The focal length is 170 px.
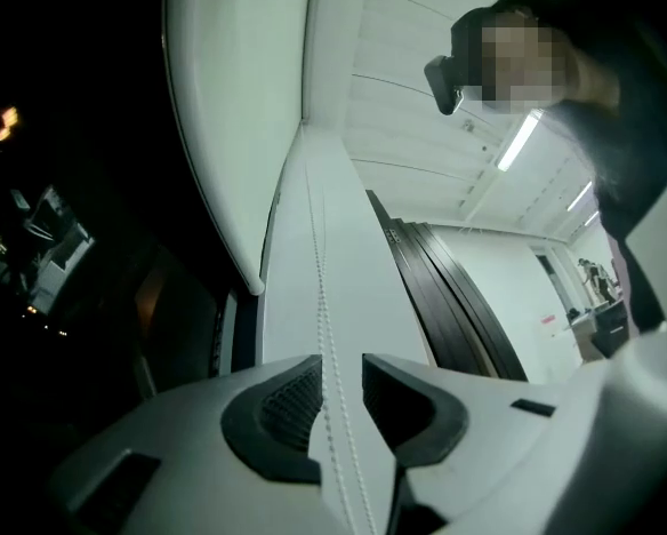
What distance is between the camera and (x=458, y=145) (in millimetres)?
1386

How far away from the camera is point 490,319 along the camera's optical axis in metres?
0.47

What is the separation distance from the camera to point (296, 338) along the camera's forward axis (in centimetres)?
23.1

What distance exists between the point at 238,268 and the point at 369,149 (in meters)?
1.69

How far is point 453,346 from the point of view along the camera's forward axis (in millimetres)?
401

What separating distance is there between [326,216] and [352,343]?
0.28 meters

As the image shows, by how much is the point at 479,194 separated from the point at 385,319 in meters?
2.73

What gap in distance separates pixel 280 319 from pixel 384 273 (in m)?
0.20

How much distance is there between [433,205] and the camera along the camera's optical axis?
6.890 ft

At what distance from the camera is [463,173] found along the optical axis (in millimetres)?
1688

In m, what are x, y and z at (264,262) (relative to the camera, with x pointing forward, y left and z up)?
(0.287, 0.119, 0.009)

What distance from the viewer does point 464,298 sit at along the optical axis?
0.51 metres

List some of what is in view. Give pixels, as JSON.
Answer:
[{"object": "chain", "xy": [324, 317]}]

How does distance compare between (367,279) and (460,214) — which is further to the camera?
(460,214)

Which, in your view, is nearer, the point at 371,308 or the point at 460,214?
the point at 371,308

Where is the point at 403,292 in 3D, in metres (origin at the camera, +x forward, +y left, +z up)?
(0.296, -0.127, -0.045)

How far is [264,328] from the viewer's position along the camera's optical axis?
234 millimetres

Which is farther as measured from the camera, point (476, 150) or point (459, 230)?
point (459, 230)
